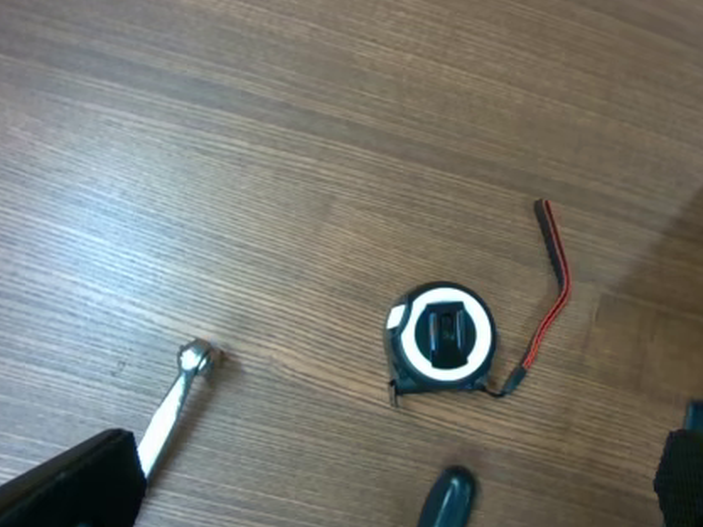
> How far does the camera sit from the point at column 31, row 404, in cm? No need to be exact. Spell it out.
twenty-seven centimetres
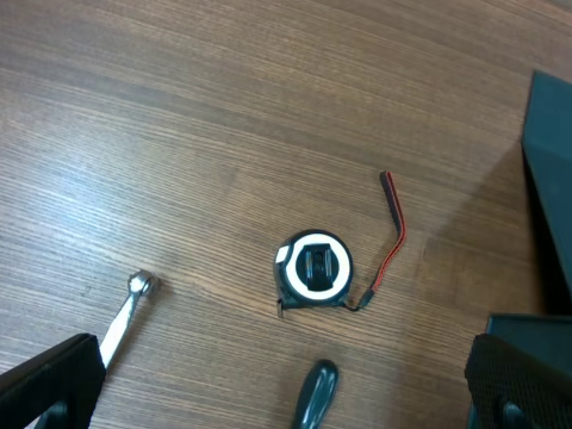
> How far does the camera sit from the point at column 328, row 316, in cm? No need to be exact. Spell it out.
twenty-nine centimetres
